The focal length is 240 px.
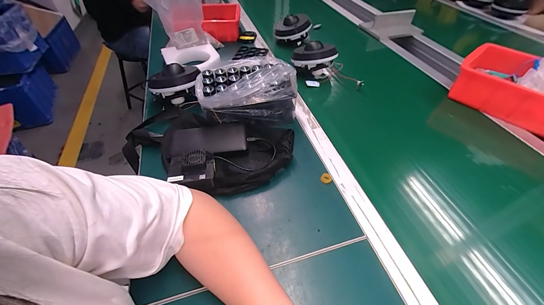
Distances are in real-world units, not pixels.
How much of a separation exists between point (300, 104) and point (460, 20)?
121.5 cm

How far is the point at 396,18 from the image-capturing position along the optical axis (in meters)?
0.909

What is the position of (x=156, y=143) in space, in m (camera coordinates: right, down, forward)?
(-0.241, -0.018, 0.499)

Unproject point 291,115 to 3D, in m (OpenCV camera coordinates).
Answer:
(0.044, -0.085, 0.544)

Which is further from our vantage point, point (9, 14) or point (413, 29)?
point (9, 14)

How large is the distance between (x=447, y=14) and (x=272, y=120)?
1.322 metres

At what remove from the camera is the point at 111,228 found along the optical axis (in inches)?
9.15

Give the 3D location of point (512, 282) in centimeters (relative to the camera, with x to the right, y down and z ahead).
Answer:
(34.3, 18.6, 34.2)

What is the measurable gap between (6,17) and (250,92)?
1880mm

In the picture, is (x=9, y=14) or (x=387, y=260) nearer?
(x=387, y=260)

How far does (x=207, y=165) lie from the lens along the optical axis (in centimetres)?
42.1

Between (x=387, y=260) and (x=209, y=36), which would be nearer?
(x=387, y=260)

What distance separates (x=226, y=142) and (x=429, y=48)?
0.868 metres

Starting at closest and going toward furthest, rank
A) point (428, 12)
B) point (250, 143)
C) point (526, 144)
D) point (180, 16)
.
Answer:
point (250, 143) < point (526, 144) < point (180, 16) < point (428, 12)

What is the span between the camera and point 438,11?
1.288 metres

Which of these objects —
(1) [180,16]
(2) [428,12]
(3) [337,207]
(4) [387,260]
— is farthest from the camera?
(2) [428,12]

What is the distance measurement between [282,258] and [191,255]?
13.1 cm

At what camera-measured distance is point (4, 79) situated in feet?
4.554

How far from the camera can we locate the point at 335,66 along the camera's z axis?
70.9 centimetres

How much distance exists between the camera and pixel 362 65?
100.5cm

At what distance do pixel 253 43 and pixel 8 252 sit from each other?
31.41 inches

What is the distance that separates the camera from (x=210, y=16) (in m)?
0.816

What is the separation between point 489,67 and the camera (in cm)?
66.8
